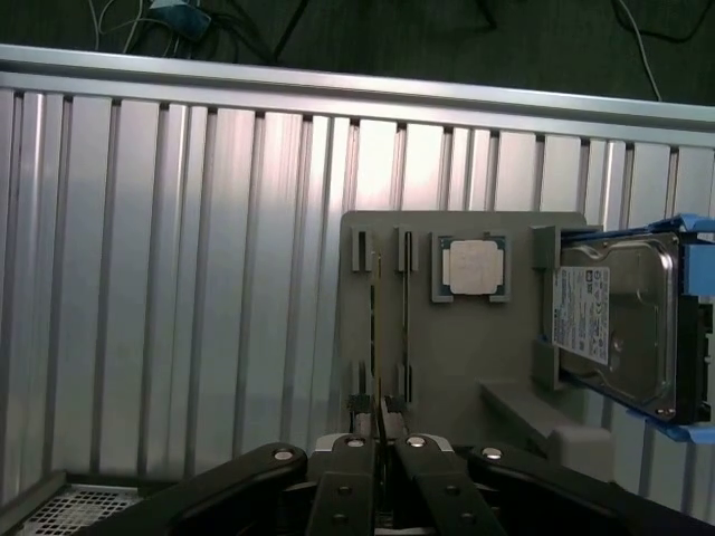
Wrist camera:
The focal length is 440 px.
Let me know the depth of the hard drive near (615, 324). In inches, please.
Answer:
It's about 10.4 in away.
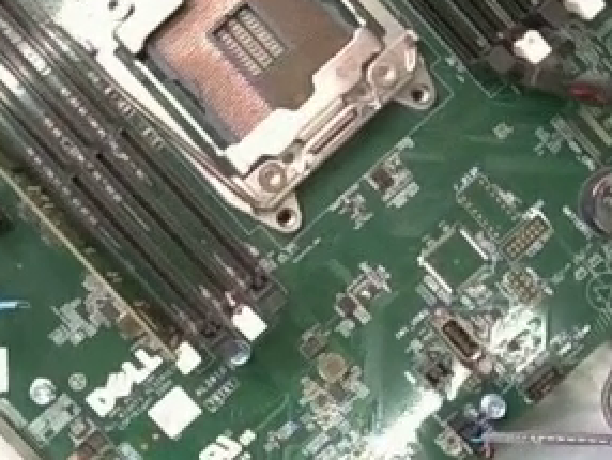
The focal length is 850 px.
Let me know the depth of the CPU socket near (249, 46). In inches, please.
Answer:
It's about 10.2 in away.
